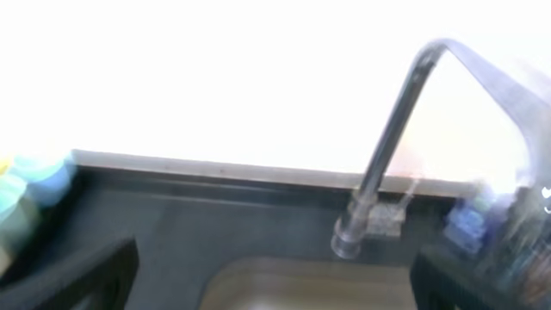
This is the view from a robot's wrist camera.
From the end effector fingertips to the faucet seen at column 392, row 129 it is 29 cm.
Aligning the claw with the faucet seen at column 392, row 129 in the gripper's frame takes 14 cm to the right and 6 cm down.
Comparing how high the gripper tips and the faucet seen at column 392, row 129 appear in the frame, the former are lower.
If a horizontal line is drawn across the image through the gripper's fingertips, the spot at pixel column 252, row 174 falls above it.
